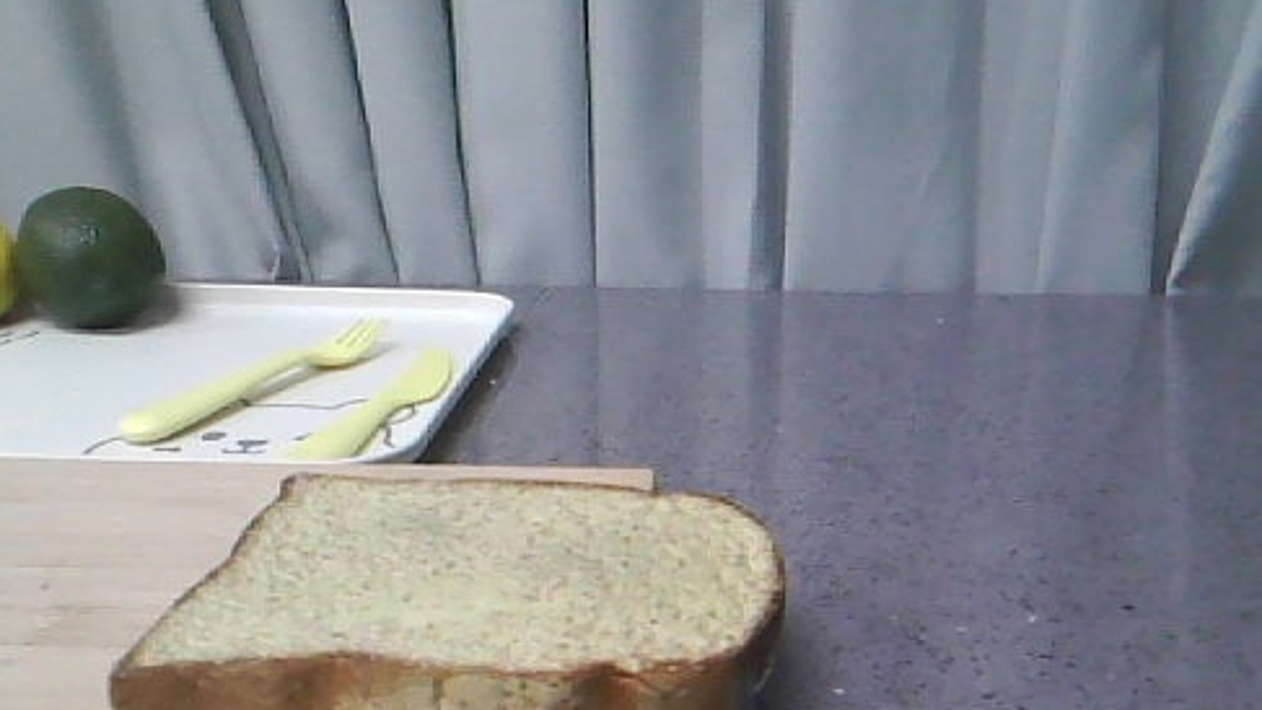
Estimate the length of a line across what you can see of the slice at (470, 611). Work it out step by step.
Real span ≈ 14.2 cm
Edges: (173, 607), (779, 617)
Span in pixels = √((779 - 173)² + (617 - 607)²) = 606 px
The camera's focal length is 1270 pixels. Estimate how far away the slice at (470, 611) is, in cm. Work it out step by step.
Distance from the camera = focal length · real span / span in pixels = 1270 · 14.2 / 606 = 29.8 cm
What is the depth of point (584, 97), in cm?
74.1
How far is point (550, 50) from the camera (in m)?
0.73
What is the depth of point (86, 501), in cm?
40.5
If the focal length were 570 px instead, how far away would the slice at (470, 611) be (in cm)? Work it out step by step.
Distance from the camera = focal length · real span / span in pixels = 570 · 14.2 / 606 = 13.4 cm
